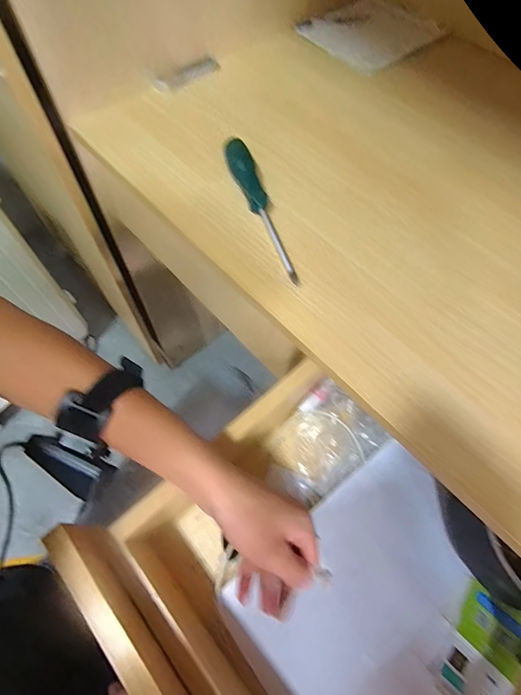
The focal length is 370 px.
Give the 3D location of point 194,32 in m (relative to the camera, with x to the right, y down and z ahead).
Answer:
(-0.094, -0.447, 0.527)

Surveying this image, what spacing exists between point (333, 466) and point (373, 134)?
41.9 cm

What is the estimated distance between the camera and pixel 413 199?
0.422 meters

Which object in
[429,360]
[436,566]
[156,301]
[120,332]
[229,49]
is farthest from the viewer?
[120,332]

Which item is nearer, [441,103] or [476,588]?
[476,588]

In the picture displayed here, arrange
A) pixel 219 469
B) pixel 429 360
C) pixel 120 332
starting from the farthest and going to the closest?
pixel 120 332 > pixel 429 360 > pixel 219 469

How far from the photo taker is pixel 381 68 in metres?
0.533

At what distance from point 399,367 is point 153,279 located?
22.68 inches

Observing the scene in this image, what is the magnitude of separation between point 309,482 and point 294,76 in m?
0.547

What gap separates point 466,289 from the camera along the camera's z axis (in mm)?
359

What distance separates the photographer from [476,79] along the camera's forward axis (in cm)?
52.1

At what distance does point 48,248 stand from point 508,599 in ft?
4.878

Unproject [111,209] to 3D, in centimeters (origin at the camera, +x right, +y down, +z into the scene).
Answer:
(-24.5, -22.4, 60.5)

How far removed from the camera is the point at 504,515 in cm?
27.3

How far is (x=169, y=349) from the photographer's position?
1.039m

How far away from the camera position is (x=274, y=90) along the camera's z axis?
50.8 centimetres

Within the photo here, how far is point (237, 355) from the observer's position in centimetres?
115.9

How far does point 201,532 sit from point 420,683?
0.239m

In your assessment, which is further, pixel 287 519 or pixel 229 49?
pixel 229 49

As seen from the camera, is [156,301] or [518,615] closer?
[518,615]

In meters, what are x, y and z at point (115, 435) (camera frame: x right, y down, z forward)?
(-0.108, 0.066, 0.274)

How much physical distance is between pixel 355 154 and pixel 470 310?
9.92 inches

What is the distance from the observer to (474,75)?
52.4 cm
